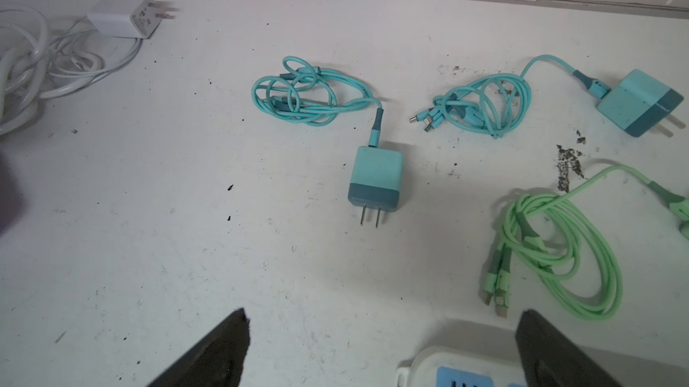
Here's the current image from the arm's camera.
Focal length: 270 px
[request] how far the teal plug at column 376, row 176 from gripper fingers
[meters] Leave out the unit.
[reply] 0.136
